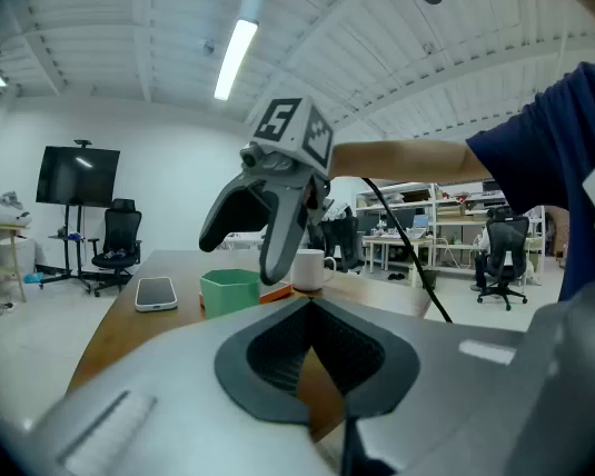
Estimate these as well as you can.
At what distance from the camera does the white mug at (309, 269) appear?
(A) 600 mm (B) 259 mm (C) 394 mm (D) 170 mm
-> C
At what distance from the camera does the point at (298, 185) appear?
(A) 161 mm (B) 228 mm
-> A
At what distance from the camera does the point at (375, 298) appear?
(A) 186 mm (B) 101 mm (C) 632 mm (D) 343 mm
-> D
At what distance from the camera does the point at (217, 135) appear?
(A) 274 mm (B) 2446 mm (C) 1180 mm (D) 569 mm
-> B
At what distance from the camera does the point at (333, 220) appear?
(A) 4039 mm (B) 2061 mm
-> B
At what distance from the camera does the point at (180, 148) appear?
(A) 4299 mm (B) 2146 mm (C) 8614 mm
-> B
